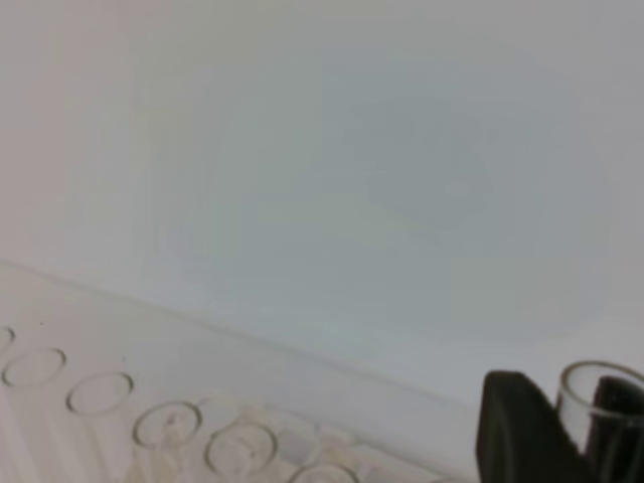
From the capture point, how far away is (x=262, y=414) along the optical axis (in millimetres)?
363

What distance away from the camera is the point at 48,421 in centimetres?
35.2

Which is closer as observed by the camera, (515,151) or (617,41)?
(617,41)

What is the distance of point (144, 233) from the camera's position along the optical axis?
1.415 feet

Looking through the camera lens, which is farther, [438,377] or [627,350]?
[438,377]

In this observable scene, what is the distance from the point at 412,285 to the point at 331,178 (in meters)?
0.077

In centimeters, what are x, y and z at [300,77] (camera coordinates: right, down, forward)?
(-0.6, -9.7, 32.7)

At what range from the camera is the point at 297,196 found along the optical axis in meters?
0.360

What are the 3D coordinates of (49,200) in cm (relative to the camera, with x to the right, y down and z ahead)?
(-19.5, -4.4, 46.0)

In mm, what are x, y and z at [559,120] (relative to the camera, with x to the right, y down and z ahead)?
(113, -63, 281)

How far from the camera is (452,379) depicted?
365mm

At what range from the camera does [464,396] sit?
0.365 metres

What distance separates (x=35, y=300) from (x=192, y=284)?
0.133 meters

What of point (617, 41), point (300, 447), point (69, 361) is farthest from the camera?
point (69, 361)

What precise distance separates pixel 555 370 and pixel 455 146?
13.4cm

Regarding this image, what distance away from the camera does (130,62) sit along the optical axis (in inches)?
14.63

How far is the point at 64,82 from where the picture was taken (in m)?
0.402

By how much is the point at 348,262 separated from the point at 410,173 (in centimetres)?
6.9

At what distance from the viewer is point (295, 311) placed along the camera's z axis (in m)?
0.399

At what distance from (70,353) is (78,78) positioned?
179mm

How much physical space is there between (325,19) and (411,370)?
20.7cm

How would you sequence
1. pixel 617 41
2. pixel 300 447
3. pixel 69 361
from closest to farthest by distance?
pixel 617 41
pixel 300 447
pixel 69 361

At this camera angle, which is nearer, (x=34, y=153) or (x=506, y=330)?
(x=506, y=330)
